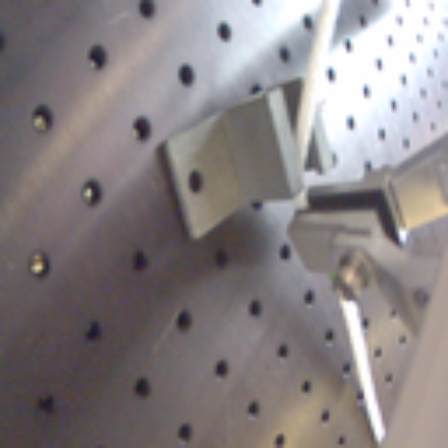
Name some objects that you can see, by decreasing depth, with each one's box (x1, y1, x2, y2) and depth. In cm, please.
gray metal bracket: [164, 80, 329, 238]; 14.0 cm
white rod: [298, 0, 340, 168]; 13.2 cm

